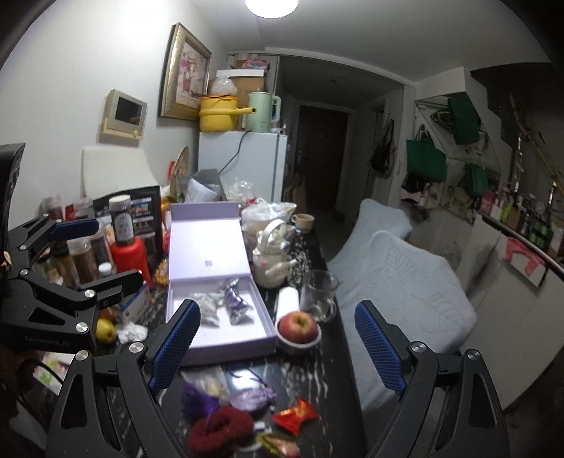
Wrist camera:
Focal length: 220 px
camera distance: the round white teapot @ (271, 261) less than the smooth red apple @ (299, 326)? no
So is the pale purple cloth pouch @ (251, 400) further from the camera than 0.14 meters, would you say? yes
Please tell me whether the shiny red candy wrapper @ (296, 414) or the open purple box @ (226, 334) is farther from the camera. The open purple box is further.
Estimate the distance from the camera to the purple tassel @ (198, 400). I need it in metres. Round it. Estimated at 0.27 meters.
How far into the scene is the spot at pixel (132, 154), counting from the camera? I need it in metres. Round it. It's 0.65 meters away.
How far off is the open purple box @ (226, 334) from the round white teapot @ (271, 261)? I need it in metres. Round it. Around 0.23 meters.
